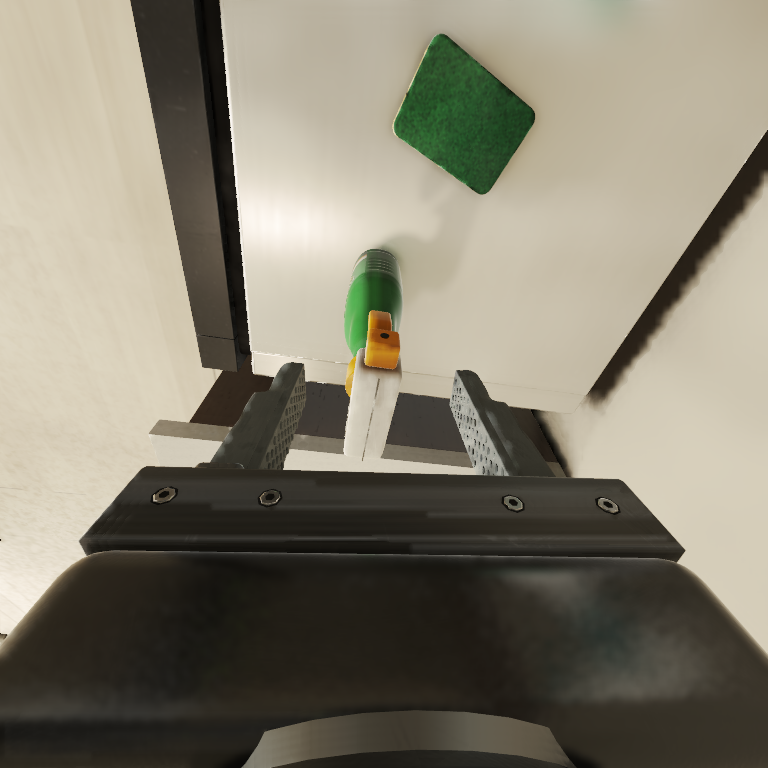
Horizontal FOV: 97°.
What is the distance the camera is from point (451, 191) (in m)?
0.315

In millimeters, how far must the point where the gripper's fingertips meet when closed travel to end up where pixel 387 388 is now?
8

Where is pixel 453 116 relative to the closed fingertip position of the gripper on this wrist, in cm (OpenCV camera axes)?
(5.5, -20.4, 9.2)

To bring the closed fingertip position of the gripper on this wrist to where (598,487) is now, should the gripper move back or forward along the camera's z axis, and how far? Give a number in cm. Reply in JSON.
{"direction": "back", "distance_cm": 8.7}

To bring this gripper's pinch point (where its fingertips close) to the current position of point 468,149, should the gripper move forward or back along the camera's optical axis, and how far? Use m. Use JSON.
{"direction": "forward", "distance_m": 0.105}

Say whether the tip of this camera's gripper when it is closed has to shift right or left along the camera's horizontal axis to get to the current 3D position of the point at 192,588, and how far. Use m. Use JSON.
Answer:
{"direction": "left", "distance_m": 0.027}

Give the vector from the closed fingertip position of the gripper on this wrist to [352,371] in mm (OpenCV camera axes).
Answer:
(-18, -8, 55)

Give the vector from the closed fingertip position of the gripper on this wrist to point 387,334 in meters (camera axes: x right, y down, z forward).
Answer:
(0.004, -0.024, 0.001)

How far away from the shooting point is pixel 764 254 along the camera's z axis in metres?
0.315

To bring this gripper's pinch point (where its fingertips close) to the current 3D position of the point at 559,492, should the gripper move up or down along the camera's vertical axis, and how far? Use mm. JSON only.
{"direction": "down", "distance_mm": 24}

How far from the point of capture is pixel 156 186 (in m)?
1.073

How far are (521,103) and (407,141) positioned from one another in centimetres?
8.7

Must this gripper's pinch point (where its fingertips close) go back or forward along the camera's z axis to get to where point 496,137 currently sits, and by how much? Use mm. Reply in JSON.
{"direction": "forward", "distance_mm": 100}

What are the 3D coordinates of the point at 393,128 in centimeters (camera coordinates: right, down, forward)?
(0.7, -19.9, 26.2)

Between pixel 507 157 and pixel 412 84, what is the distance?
0.091 metres

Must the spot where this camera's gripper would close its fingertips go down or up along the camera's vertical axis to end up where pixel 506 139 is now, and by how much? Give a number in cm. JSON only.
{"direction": "up", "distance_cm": 19.2}

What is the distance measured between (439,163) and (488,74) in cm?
6.1

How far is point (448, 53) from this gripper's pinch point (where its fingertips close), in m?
0.246

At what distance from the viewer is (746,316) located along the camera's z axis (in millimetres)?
323

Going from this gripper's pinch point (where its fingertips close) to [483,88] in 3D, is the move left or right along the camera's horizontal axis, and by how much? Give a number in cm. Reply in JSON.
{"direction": "right", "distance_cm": 7.5}
